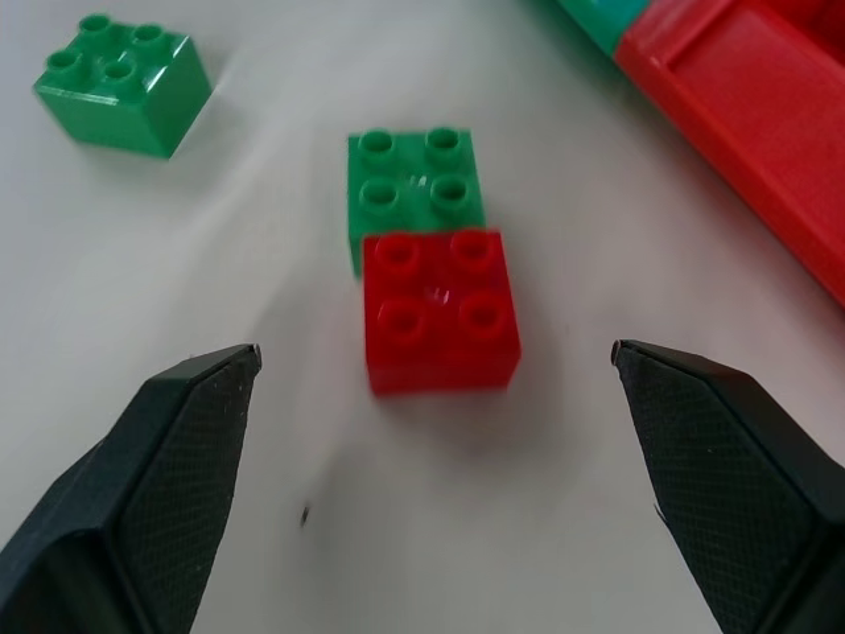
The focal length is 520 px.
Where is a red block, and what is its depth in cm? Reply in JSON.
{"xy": [439, 304], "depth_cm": 10.9}
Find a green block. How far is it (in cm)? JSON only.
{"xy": [127, 86], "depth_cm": 13.9}
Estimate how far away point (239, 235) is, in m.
0.14
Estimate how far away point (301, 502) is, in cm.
11.1
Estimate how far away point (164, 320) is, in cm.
13.3
